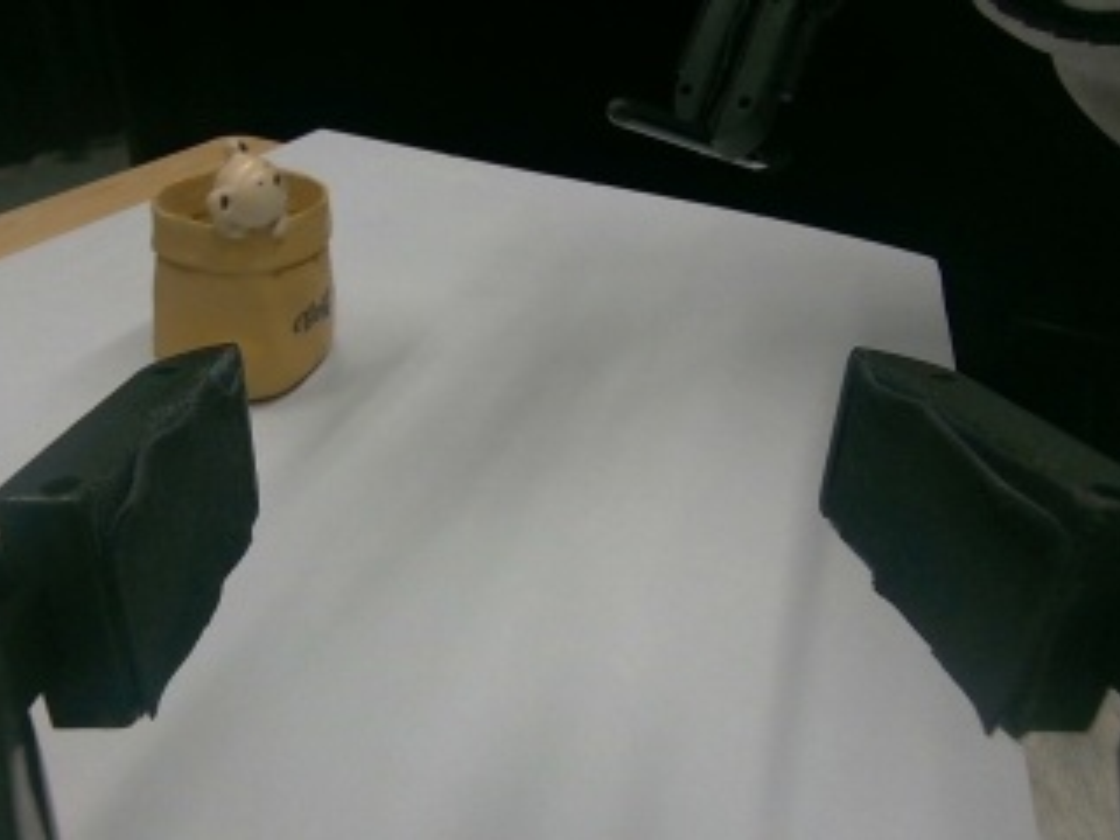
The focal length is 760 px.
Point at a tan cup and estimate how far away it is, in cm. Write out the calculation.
Location: (243, 295)
Opposite edges: (154, 288), (329, 284)
Size in the image = √((329 − 154)² + (288 − 284)²) = 175 px
Real size ≈ 7.1 cm
Depth = focal length × real size ÷ size in the image = 760 × 7.1 ÷ 175 = 30.8 cm
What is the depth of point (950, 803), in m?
0.203
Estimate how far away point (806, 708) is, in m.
0.225
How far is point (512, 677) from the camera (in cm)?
22.6
